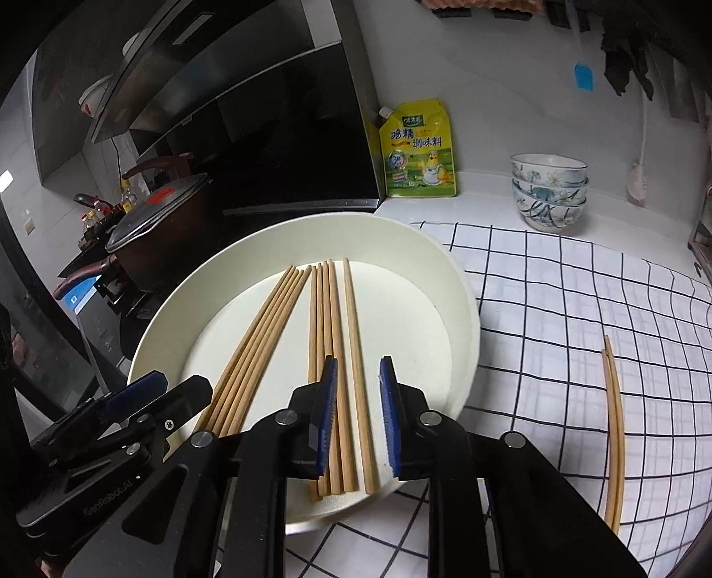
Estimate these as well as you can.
As far as I can tell, the spot at column 200, row 214 is 31 centimetres from the camera.
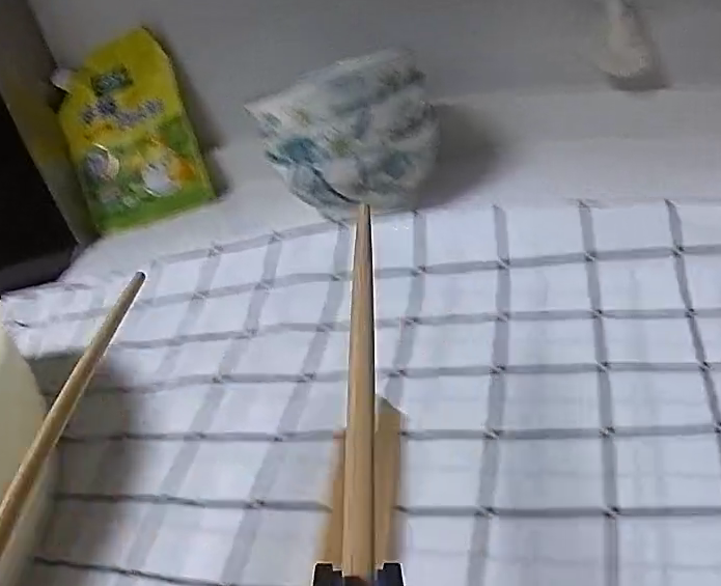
As far as I can tell, the spot at column 260, row 407 is 30 centimetres from the camera.
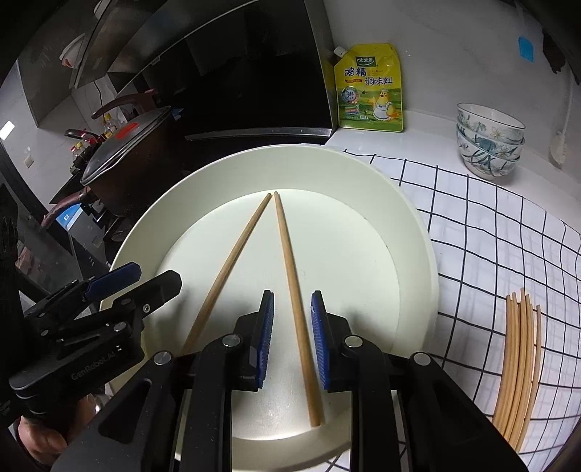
As far as I can tell, the spot at column 414, row 176 is 25 centimetres from the camera.
